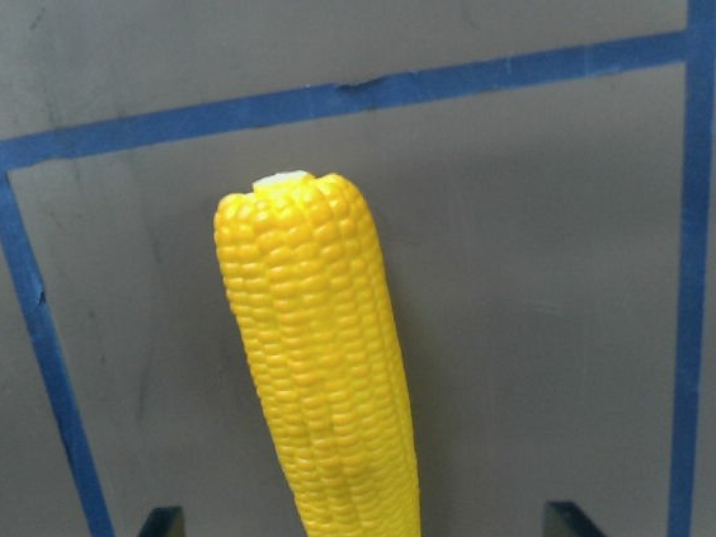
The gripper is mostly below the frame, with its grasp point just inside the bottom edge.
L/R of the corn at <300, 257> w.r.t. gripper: left
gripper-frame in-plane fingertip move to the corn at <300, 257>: 1.6 centimeters left, 7.1 centimeters up
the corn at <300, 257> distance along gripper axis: 0.8 centimeters
